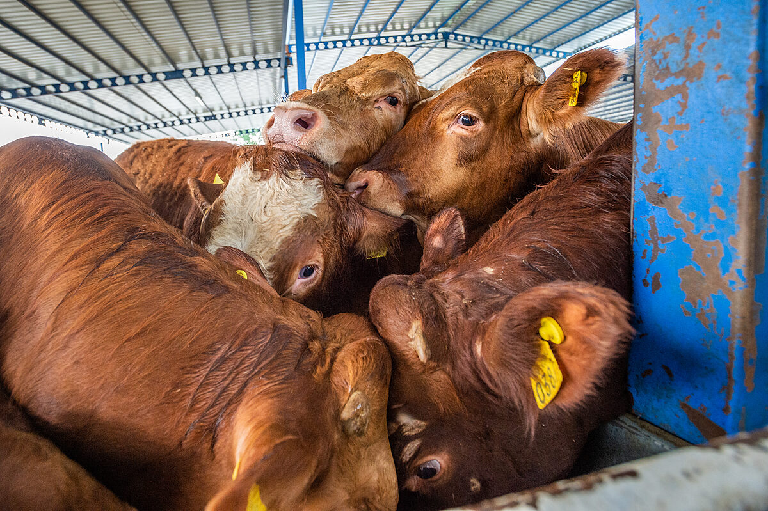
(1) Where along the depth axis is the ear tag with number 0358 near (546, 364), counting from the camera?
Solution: 39.5 cm
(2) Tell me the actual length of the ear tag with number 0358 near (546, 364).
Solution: 7.0 cm
